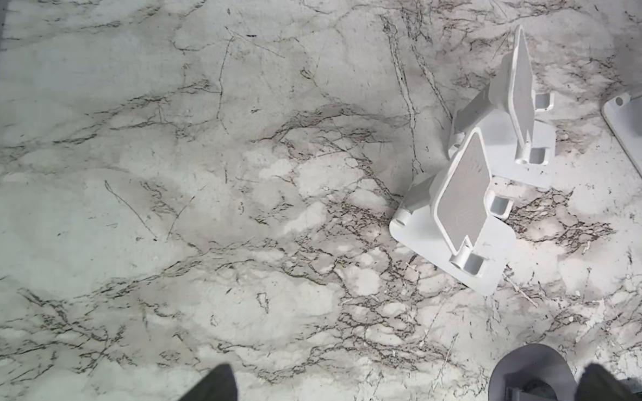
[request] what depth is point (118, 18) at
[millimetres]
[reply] roughly 378 mm
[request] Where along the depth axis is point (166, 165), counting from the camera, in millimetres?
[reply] roughly 347 mm
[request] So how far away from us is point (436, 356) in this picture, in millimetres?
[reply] roughly 302 mm
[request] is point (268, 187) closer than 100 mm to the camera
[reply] no
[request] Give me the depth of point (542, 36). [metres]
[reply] roughly 0.361 m
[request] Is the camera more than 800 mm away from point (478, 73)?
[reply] no
